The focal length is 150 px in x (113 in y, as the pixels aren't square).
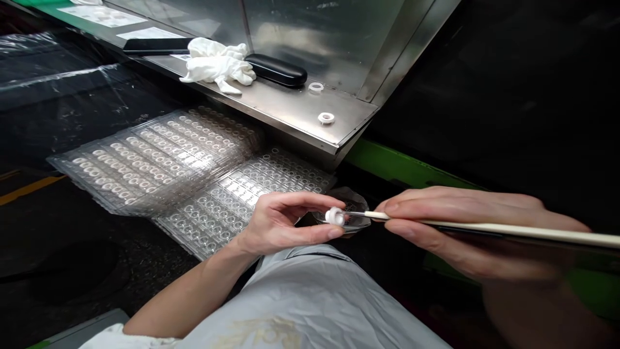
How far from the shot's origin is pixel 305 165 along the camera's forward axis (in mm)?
598

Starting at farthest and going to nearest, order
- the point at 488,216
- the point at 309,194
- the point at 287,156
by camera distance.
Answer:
1. the point at 287,156
2. the point at 309,194
3. the point at 488,216

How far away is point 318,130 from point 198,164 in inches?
16.88

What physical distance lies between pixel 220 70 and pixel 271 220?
1.059ft

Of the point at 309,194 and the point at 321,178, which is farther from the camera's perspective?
the point at 321,178

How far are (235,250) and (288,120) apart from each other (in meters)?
0.242

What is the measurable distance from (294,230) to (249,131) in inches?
20.75

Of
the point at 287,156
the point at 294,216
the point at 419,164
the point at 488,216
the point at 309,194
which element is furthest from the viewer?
the point at 287,156

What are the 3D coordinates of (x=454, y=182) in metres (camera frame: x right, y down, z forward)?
(0.483, 0.031, 0.497)

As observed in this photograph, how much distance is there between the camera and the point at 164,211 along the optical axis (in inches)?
17.97

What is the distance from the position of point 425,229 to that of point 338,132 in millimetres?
191

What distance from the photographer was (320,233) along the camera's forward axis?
134 millimetres

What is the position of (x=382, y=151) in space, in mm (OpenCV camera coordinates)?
(263, -115, 535)

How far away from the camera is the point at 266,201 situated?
5.98 inches

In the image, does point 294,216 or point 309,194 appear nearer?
point 309,194

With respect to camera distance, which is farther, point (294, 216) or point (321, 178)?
point (321, 178)

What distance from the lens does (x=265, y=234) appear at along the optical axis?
149 mm

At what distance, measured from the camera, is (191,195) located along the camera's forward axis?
498mm

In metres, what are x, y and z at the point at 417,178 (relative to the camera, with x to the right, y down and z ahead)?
(0.408, 0.012, 0.561)

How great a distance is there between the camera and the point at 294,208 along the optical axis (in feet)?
0.634

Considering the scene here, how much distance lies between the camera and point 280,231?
0.481ft

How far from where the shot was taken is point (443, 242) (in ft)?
0.310

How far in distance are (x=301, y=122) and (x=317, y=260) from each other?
349mm
